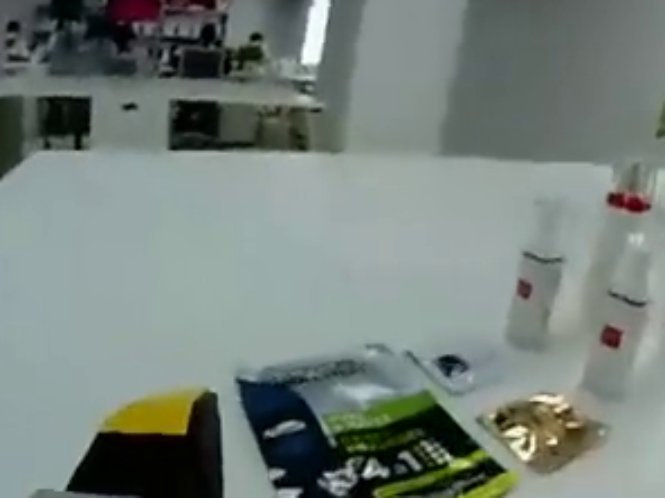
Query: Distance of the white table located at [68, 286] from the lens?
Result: approx. 41.1 cm
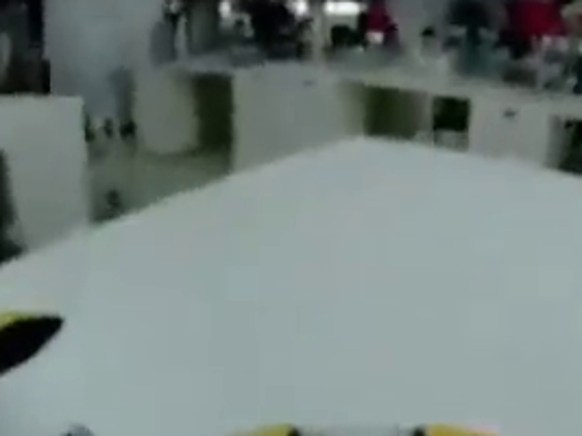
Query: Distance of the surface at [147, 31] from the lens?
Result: approx. 421.7 cm
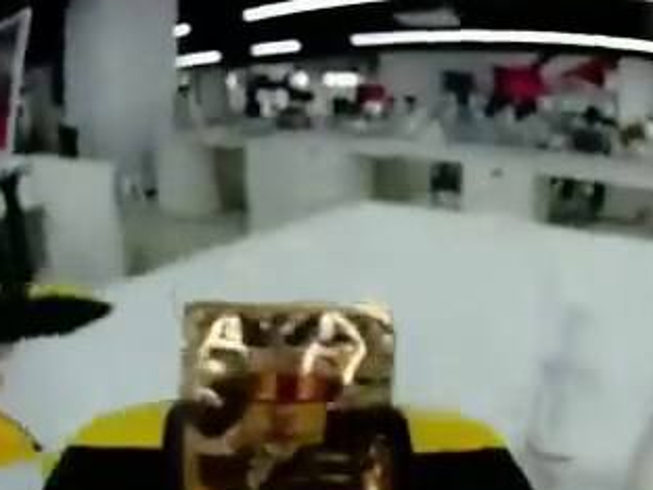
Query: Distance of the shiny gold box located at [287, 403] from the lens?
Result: approx. 10.3 cm
